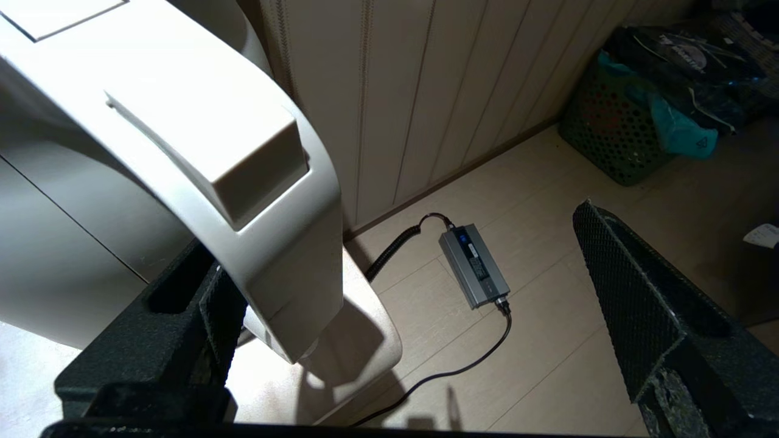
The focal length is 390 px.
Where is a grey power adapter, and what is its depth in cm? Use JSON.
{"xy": [471, 262], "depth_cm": 105.9}
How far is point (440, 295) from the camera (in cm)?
106.0
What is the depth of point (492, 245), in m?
1.15
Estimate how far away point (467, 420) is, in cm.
92.0
